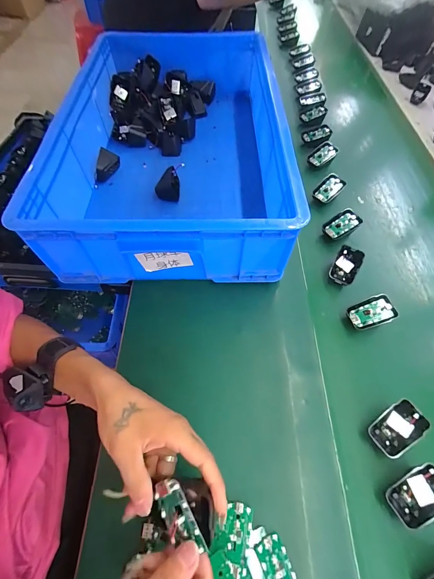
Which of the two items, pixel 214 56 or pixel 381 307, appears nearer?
pixel 381 307

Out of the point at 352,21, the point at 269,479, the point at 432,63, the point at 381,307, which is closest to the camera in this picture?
the point at 269,479

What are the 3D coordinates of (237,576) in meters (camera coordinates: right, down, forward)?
(0.021, 0.292, 0.283)

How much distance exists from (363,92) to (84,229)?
142.9cm

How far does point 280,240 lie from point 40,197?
348 millimetres

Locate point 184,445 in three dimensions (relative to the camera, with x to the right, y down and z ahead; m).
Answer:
(-0.030, 0.145, 0.260)

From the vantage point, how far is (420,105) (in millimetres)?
903

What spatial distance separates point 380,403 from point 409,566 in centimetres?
17.8

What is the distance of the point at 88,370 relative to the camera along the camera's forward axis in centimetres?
30.6

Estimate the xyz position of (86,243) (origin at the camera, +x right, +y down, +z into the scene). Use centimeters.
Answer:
(-17.9, -6.3, 38.7)

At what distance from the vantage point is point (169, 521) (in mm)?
254

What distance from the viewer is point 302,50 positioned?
1028mm

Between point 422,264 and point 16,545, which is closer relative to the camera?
point 16,545

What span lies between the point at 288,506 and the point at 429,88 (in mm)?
1240

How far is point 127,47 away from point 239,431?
2.823 feet

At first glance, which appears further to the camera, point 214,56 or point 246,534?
point 214,56

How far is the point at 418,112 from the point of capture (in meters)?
0.895

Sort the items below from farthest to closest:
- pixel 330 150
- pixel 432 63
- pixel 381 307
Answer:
pixel 432 63
pixel 330 150
pixel 381 307

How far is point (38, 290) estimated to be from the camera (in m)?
0.749

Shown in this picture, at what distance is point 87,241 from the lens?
0.383 meters

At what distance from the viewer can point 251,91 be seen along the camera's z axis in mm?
778

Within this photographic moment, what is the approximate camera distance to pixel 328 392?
0.405 meters

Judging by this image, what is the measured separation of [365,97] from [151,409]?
1575 millimetres
